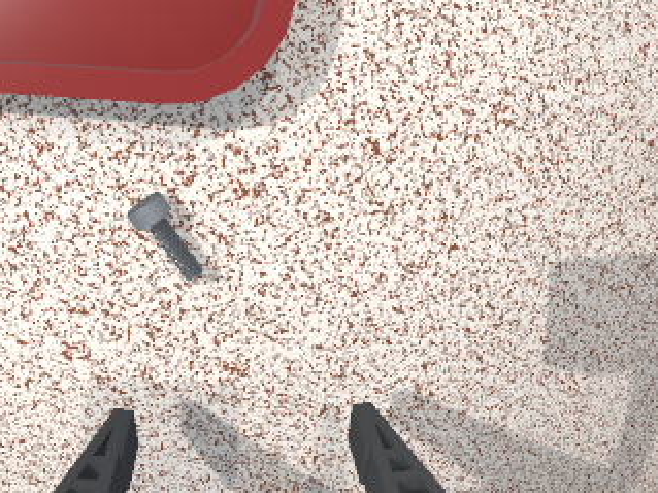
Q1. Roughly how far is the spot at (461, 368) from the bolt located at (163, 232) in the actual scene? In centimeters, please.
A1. 11.7 cm

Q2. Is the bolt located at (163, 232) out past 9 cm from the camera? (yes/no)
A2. yes

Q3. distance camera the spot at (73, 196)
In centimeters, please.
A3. 13.4 cm

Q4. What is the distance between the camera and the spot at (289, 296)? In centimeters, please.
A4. 16.1 cm

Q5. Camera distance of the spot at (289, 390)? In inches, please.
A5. 6.8 in

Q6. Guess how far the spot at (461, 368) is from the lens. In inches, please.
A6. 7.4 in

